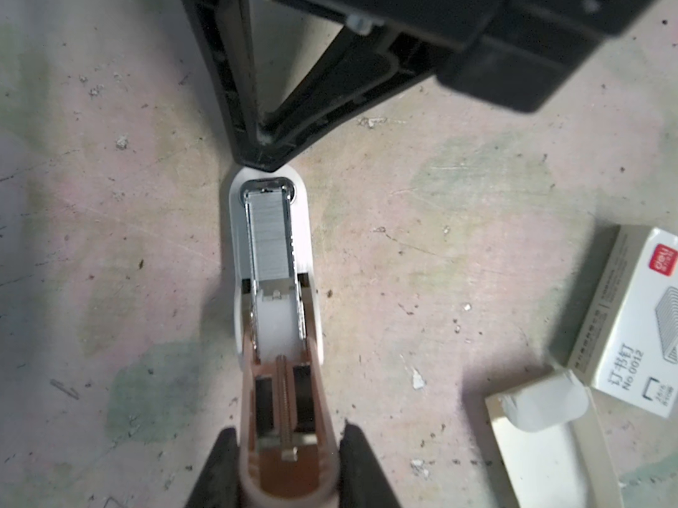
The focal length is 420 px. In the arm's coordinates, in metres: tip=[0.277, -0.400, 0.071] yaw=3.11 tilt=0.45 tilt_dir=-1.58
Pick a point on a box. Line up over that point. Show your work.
Box: at (662, 275)
Where the gripper would land: (283, 445)
Error right in the image ≈ 0.126 m
Error up in the image ≈ 0.027 m
Image right, in the arm's axes = (cos(yaw), sin(yaw)) = (cos(3.11), sin(3.11)) = (-1.000, 0.032)
Image up, in the arm's axes = (-sin(yaw), cos(yaw)) = (-0.032, -1.000)
Move = error right × image right + error up × image up = 0.126 × (-1.000, 0.032) + 0.027 × (-0.032, -1.000) = (-0.127, -0.023) m
Target = tip + move = (0.277, -0.400) + (-0.127, -0.023) = (0.150, -0.423) m
Length of the move = √((-0.127)² + (-0.023)²) = 0.129 m
Lined up already (within 0.02 m)? 0.129 ≥ 0.02, so no
